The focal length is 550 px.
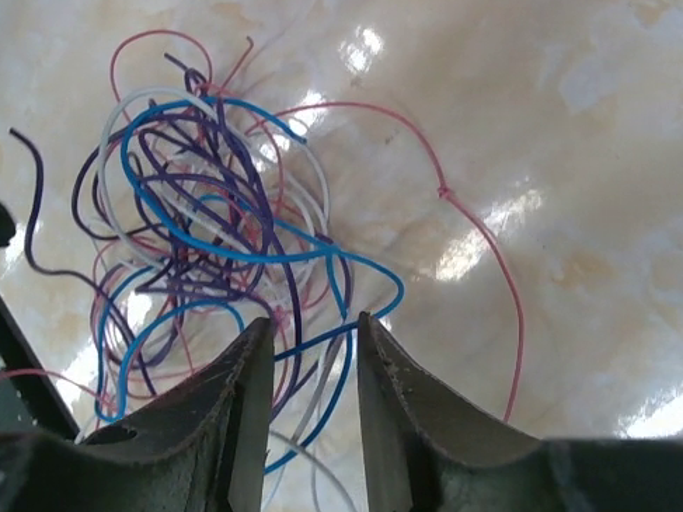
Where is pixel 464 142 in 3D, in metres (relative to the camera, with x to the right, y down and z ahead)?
(0.039, -0.036, 0.177)

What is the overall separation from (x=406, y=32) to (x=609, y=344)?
0.384 feet

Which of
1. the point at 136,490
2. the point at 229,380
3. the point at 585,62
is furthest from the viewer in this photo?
the point at 585,62

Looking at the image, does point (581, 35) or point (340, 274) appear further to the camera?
point (340, 274)

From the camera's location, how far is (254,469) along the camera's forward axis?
100mm

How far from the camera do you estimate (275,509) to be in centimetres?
21.0

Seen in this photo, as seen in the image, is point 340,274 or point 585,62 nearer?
point 585,62

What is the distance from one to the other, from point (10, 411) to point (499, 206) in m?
0.248

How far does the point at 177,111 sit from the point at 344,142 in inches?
2.89

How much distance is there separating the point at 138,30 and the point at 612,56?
18.0 cm

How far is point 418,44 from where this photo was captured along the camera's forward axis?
0.181 m

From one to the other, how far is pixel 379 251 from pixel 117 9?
0.155 meters

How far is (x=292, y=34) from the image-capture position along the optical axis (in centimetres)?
19.8

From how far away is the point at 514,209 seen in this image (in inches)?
6.75

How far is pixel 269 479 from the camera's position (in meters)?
0.210

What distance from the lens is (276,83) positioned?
0.202m

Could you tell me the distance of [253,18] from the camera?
0.671 feet

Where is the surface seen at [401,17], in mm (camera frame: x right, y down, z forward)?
(20, -79, 183)

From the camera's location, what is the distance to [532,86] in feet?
0.551

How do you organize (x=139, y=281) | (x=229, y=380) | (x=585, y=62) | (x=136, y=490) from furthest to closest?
(x=139, y=281)
(x=585, y=62)
(x=229, y=380)
(x=136, y=490)

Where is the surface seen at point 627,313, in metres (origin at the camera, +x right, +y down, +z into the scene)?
(0.083, 0.017, 0.161)

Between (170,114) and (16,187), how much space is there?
10.1 cm
